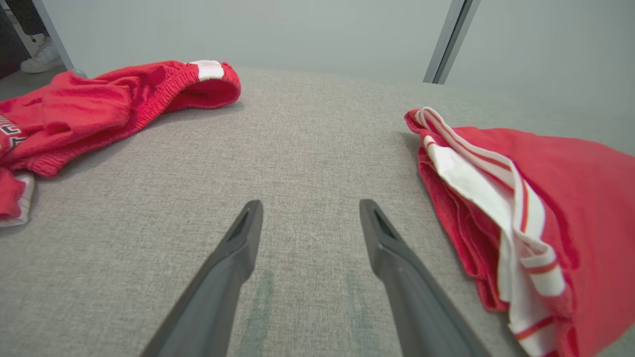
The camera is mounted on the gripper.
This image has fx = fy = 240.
Give me the range from the camera to point (581, 67). (Unit: cm) Round it.
Approximately 61 cm
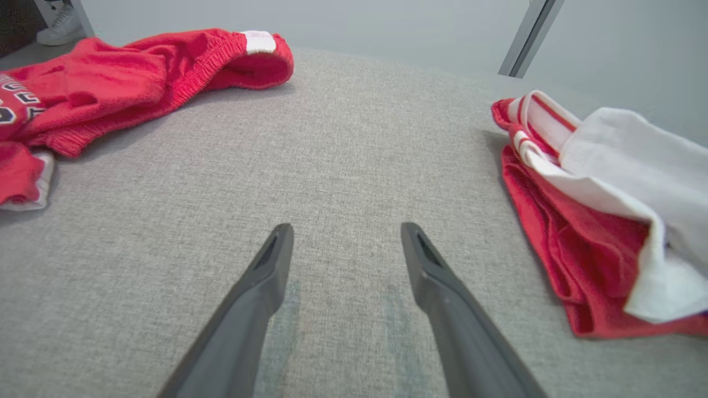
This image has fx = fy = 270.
Give me the range from the camera to point (513, 163). (Unit: cm) Round it.
Approximately 18 cm
